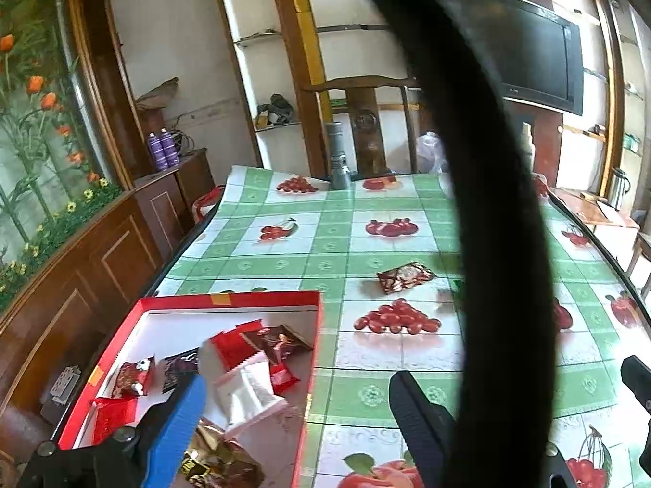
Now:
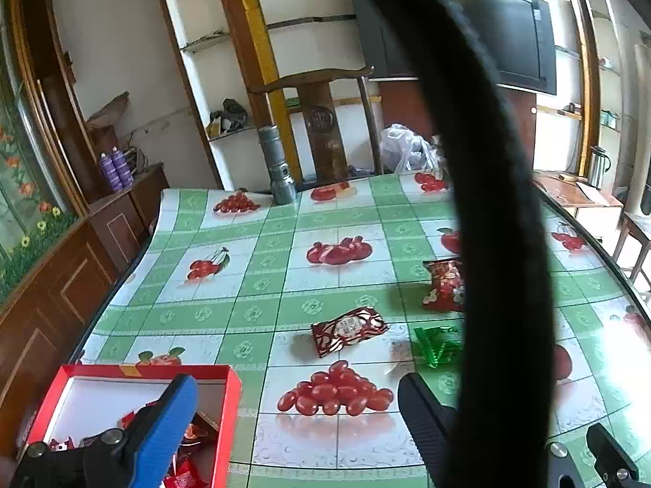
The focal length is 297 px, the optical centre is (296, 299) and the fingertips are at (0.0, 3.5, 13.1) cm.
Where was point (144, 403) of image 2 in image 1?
[235, 324]
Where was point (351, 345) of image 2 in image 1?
[408, 288]
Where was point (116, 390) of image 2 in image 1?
[197, 320]
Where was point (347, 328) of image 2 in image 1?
[406, 273]
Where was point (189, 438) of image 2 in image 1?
[284, 345]
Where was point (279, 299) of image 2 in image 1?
[346, 256]
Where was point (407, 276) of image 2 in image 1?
[446, 248]
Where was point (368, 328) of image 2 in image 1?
[422, 275]
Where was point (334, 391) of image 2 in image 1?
[397, 318]
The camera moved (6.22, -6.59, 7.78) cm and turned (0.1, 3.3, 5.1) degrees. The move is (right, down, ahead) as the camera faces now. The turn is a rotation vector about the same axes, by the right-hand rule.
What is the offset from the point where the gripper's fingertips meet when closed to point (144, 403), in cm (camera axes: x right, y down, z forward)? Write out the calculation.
Same point in image 1: (235, 324)
Lens distortion: too large to triangulate
Depth ≈ 25.7 cm
Right of the camera ≈ -15.3 cm
Down from the camera ≈ 10.4 cm
Offset = (right, down, depth) - fingertips = (-15.3, 10.4, 25.7) - (0.0, 3.5, 13.1) = (-15.3, 6.9, 12.6) cm
If I closed now, would that point be between the fingertips? no
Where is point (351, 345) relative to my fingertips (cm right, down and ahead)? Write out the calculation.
Same point in image 1: (408, 288)
Lens distortion: small
Corrected for the turn = (408, 288) rotated by (-0.1, -3.3, -5.1) degrees = (388, 280)
Parallax in y = 280 - 345 = -65 px
Pixels from centre = 280 - 299 = -19 px
Depth = (focal length · move down - pixels from centre · move ahead) / parallax = (297 · (-6.59) - (-19) · 7.78) / (-65) = (-1957.23 - (-147.82)) / (-65) = -1809.41 / (-65) = 27.8 cm
Right of the camera ≈ 5.3 cm
Down from the camera ≈ 4.4 cm
Offset = (right, down, depth) - fingertips = (5.3, 4.4, 27.8) - (0.0, 3.5, 13.1) = (5.3, 0.9, 14.7) cm
If I closed now, would that point be between the fingertips? no
